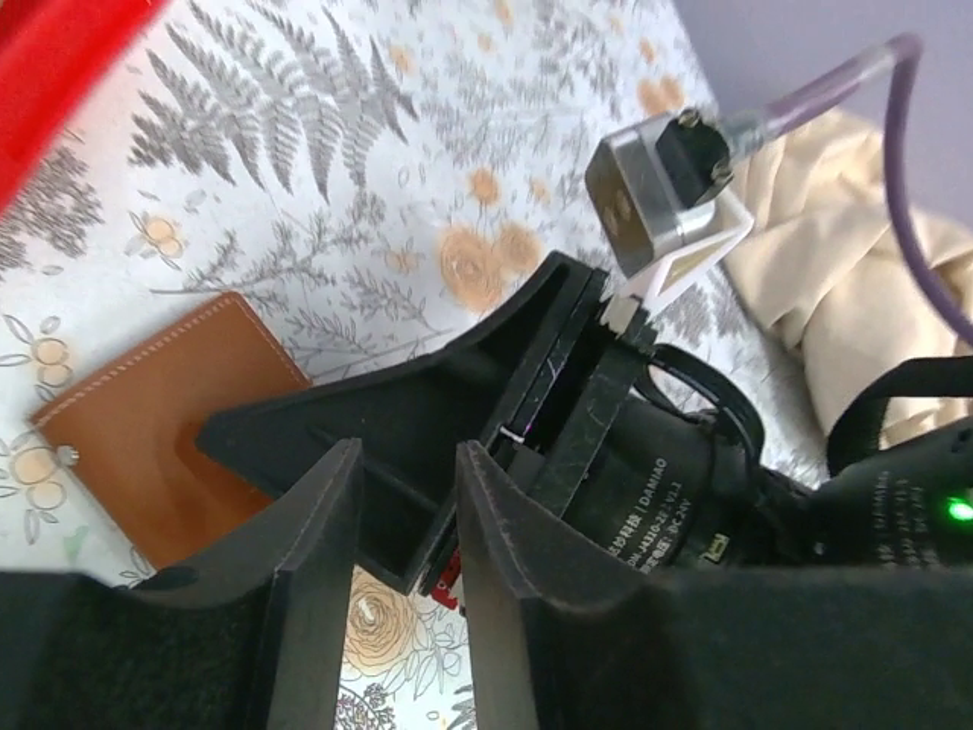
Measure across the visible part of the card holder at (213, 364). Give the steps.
True size ≈ 7.7 cm
Edge pixels: (98, 499), (287, 356)
Size in the image = √((287 - 98)² + (499 - 356)²) = 237 px
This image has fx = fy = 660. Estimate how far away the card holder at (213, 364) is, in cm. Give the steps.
Depth = focal length × true size / size in the image = 660 × 7.7 / 237 = 21.4 cm
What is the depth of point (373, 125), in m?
0.321
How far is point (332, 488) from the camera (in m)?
0.111
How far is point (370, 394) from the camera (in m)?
0.189
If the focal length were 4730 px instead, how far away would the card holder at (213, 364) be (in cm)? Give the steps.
Depth = focal length × true size / size in the image = 4730 × 7.7 / 237 = 153.7 cm
